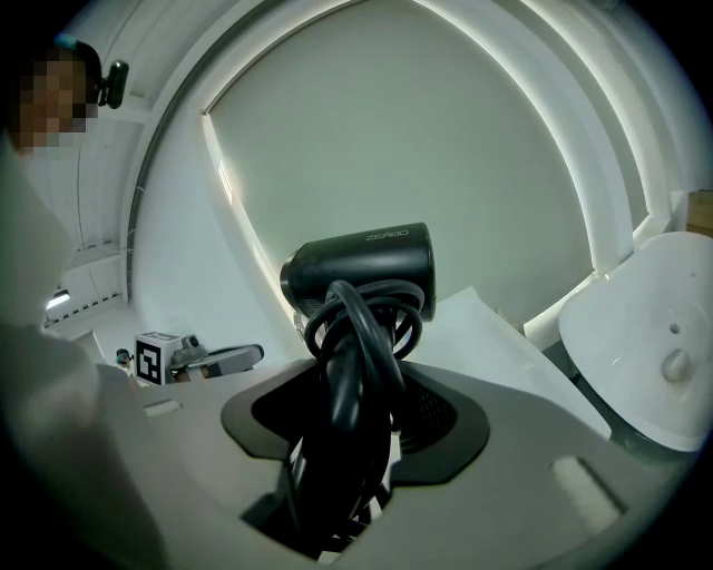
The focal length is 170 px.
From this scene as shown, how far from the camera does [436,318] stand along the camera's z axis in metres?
0.499

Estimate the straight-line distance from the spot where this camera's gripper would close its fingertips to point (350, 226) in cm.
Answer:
61.3

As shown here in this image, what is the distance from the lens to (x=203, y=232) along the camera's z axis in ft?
2.201

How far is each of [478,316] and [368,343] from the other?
0.481 meters

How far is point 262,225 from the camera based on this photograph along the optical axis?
0.736 meters

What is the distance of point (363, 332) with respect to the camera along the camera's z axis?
8.4cm

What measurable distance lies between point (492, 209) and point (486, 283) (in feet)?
0.963

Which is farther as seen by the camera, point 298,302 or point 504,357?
point 504,357

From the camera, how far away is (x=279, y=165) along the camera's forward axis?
0.645m

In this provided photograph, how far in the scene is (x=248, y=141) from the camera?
2.102ft

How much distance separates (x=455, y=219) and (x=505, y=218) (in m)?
0.217

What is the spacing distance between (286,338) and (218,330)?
524mm

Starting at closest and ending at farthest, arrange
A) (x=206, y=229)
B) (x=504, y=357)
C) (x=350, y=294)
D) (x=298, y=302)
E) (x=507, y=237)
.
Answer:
(x=350, y=294), (x=298, y=302), (x=504, y=357), (x=507, y=237), (x=206, y=229)

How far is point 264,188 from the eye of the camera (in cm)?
68.7

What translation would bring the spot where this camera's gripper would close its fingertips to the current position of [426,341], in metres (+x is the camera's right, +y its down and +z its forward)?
(0.213, 0.127, 0.364)

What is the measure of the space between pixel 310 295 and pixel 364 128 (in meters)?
0.750

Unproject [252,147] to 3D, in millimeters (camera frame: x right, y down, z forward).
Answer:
(-543, -693, 646)

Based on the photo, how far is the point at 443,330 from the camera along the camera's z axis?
464 mm

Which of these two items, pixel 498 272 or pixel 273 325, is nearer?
pixel 498 272

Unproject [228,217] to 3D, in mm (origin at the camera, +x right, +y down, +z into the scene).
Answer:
(-632, -314, 680)

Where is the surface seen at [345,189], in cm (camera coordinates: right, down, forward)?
(-4.7, -36.5, 62.0)

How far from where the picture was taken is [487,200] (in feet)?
1.684

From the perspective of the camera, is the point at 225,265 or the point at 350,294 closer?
the point at 350,294

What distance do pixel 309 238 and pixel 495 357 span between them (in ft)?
2.442

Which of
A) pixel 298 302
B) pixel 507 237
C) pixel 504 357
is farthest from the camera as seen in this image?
pixel 507 237

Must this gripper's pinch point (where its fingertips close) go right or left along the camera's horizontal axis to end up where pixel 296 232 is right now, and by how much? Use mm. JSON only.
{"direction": "left", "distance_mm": 263}

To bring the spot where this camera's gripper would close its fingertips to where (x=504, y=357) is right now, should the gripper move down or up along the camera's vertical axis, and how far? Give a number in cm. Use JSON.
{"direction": "down", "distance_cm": 10.6}
